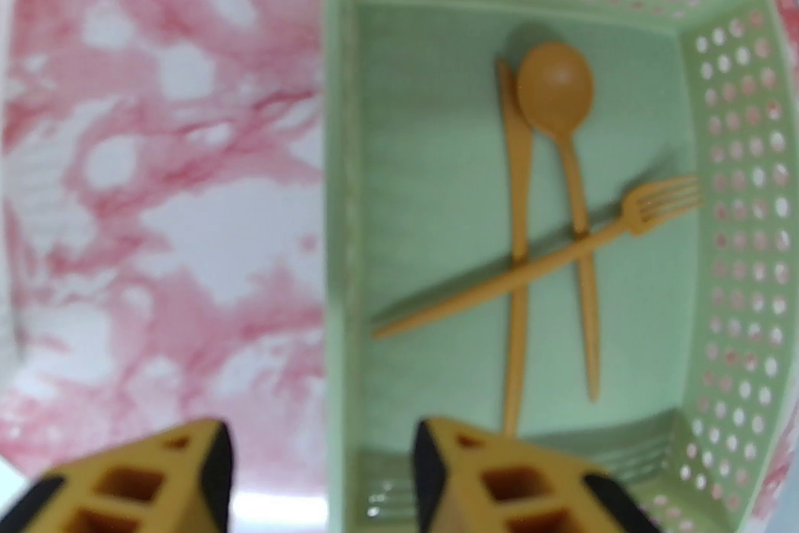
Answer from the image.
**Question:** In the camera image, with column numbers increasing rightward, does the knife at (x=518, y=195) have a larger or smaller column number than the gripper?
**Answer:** Larger

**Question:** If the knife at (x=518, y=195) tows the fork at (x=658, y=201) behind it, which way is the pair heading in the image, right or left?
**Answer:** Left

